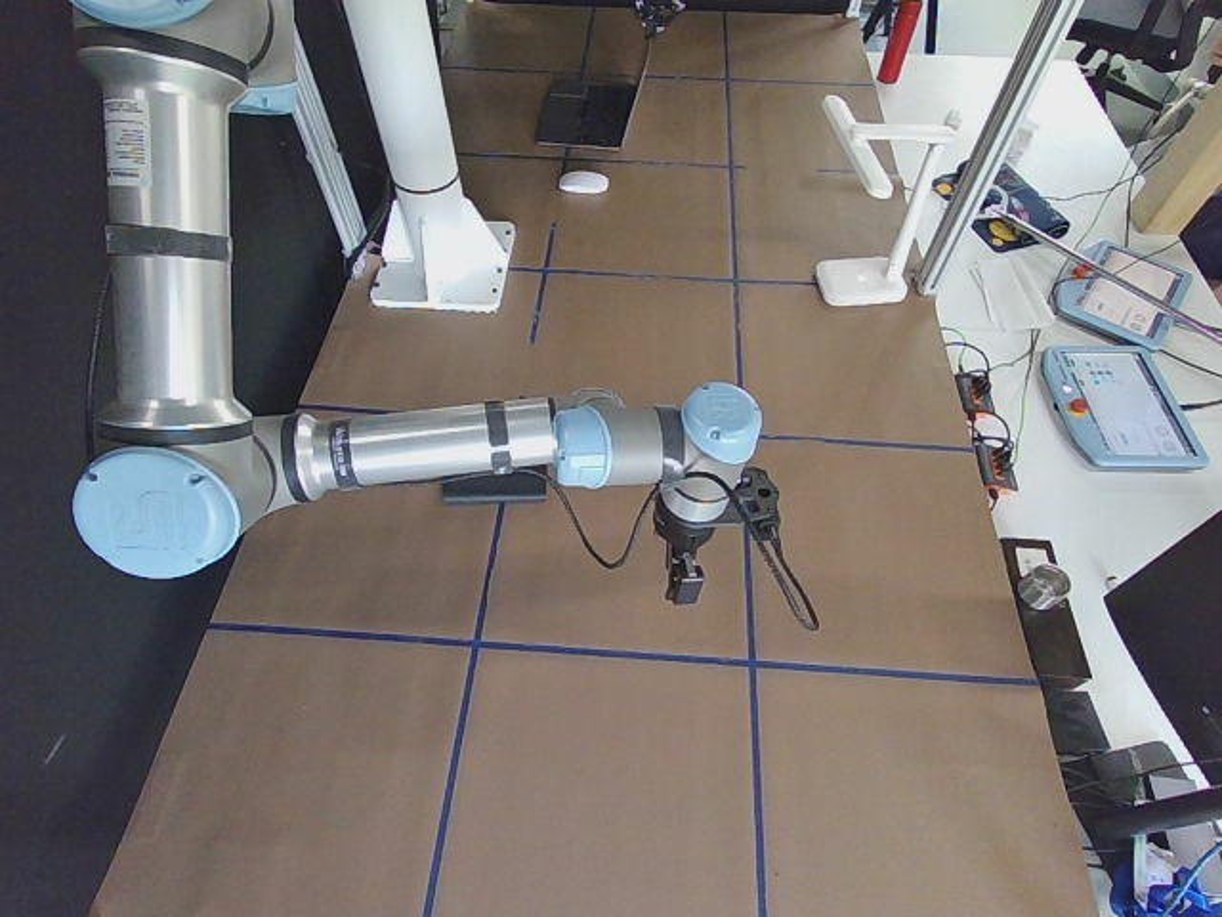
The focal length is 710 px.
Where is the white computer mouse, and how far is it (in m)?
(583, 182), 1.628 m
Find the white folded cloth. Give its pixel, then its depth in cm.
(1007, 293), 158.4 cm
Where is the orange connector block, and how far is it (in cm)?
(991, 446), 130.0 cm
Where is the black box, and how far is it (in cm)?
(1053, 637), 106.9 cm
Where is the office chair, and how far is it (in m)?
(1119, 41), 3.109 m
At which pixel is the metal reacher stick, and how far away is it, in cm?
(1148, 291), 153.3 cm
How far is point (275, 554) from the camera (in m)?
1.107
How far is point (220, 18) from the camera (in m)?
0.534
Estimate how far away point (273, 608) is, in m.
1.058
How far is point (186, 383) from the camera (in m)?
0.577
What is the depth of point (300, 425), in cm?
73.2
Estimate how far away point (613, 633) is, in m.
1.031
